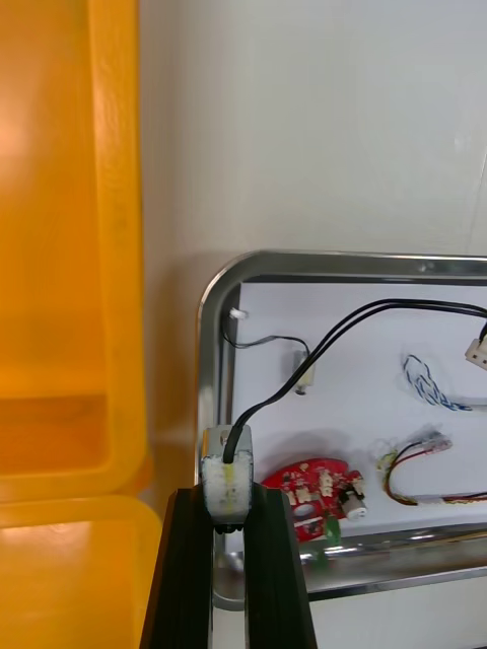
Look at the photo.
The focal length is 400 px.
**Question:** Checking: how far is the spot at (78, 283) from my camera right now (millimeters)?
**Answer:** about 226 mm

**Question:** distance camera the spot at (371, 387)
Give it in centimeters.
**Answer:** about 28.1 cm

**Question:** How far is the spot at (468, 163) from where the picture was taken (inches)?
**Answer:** about 9.8 in

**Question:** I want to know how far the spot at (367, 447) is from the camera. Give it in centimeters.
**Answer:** about 29.7 cm

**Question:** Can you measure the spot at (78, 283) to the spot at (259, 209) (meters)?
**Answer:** about 0.112 m

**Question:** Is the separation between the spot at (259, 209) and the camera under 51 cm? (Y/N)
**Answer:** Y

